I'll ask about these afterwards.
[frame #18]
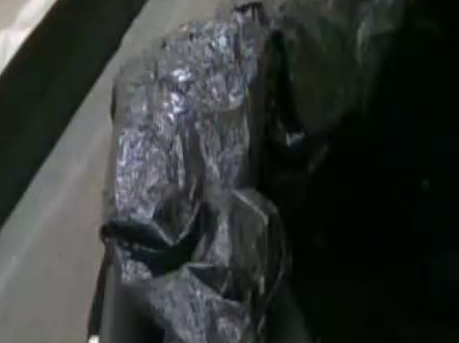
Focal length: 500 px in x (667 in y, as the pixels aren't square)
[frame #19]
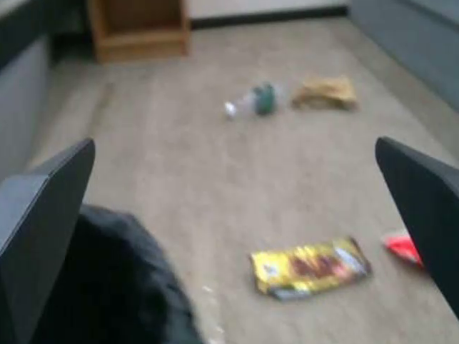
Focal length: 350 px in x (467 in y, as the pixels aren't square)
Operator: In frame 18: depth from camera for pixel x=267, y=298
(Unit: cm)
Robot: 10.7
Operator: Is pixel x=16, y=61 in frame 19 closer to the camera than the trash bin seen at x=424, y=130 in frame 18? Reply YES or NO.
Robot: NO
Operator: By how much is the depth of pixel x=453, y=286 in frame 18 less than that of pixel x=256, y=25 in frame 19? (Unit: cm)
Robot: 157.5
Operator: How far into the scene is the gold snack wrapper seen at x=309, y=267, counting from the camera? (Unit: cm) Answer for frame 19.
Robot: 63.3
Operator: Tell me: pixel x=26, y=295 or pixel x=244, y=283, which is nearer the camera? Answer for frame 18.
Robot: pixel x=244, y=283
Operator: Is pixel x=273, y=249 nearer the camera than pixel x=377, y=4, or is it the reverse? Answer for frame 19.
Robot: pixel x=273, y=249
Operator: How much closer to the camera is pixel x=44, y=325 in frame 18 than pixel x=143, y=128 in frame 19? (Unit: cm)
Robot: 65.6
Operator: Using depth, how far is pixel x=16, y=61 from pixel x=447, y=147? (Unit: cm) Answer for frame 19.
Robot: 116.3
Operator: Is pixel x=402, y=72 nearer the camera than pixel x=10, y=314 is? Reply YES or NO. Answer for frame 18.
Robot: YES
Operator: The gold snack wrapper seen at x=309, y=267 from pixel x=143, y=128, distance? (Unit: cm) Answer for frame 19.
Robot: 62.1
